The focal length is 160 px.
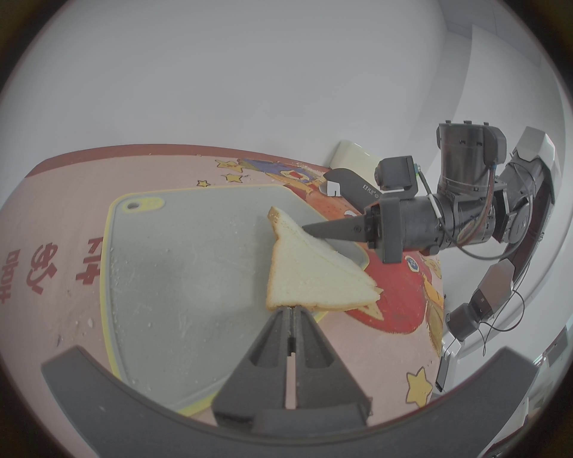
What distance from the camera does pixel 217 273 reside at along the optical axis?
0.349 feet

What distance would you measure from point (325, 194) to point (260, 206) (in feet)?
0.64

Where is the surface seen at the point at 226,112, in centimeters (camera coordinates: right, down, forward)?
(-16.4, -31.4, 34.4)

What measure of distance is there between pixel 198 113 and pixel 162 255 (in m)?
0.40

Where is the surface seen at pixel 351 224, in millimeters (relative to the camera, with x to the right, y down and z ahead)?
(65, -5, 152)

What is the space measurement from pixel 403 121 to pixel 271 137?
44.81 inches

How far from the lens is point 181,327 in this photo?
6.9 cm

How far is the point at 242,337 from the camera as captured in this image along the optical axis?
79mm

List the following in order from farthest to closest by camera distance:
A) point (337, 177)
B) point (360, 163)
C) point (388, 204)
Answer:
point (360, 163) → point (337, 177) → point (388, 204)

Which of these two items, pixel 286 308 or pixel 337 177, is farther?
pixel 337 177

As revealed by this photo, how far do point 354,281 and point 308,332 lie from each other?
7.2 centimetres

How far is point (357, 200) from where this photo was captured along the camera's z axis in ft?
1.12

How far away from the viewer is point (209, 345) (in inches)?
2.68

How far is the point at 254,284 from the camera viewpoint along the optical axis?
0.365 feet

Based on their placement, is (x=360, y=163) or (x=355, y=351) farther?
(x=360, y=163)

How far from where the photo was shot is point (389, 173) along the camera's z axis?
131 mm

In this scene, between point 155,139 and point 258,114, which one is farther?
point 258,114

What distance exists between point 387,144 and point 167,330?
52.70 inches

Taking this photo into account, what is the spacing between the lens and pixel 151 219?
11.7 centimetres

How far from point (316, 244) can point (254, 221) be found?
7.4cm

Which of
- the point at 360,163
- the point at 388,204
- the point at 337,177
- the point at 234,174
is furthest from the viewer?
the point at 360,163

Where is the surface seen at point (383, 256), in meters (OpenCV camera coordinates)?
(0.073, 0.021, 0.106)

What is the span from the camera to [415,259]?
0.26 m
